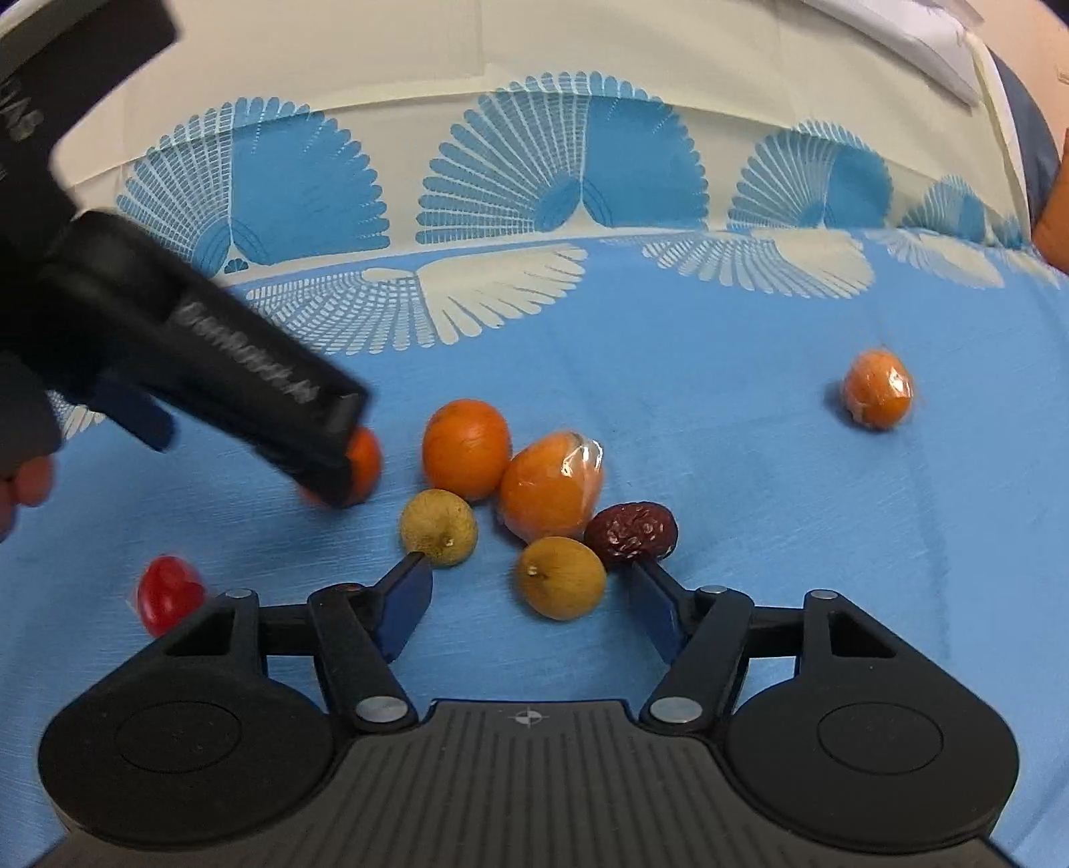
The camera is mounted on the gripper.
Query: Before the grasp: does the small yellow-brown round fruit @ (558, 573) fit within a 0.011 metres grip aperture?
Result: No
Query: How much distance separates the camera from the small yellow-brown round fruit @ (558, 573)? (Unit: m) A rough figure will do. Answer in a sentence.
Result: Relative to the camera, the small yellow-brown round fruit @ (558, 573) sits at a depth of 0.14 metres.
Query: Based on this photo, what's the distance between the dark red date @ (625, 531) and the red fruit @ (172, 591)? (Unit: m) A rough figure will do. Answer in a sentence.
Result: Measured in 3D, the distance from the dark red date @ (625, 531) to the red fruit @ (172, 591) is 0.15 metres.
